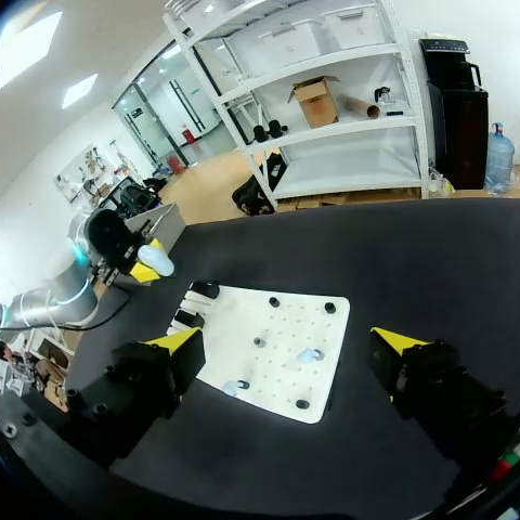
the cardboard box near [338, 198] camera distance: 157 cm
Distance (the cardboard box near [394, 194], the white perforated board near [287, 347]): 147 cm
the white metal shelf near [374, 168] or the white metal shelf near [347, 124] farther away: The white metal shelf near [374, 168]
